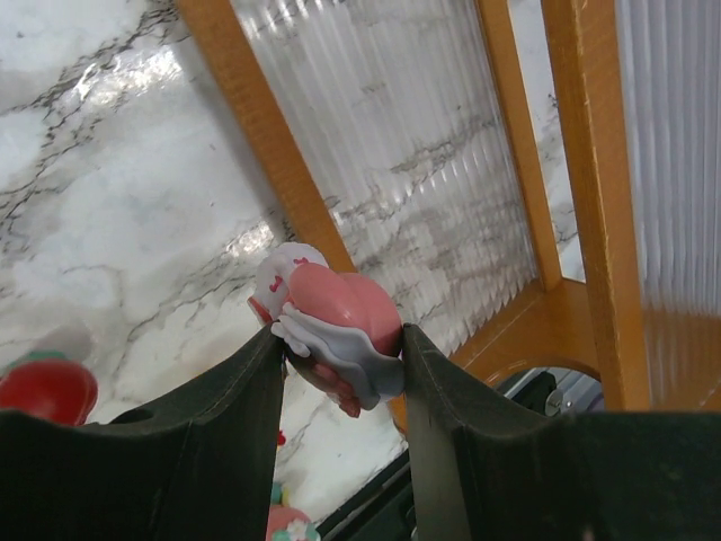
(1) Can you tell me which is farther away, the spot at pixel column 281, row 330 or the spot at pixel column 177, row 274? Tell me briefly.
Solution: The spot at pixel column 177, row 274, by depth.
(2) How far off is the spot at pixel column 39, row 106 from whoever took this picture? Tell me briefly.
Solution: Approximately 17.6 cm.
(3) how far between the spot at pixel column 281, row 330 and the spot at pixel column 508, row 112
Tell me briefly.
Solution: About 24.0 cm, straight-line.
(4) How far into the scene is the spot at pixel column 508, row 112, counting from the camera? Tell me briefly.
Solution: Estimated at 29.3 cm.
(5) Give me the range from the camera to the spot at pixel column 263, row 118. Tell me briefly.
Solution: Roughly 20.3 cm from the viewpoint.
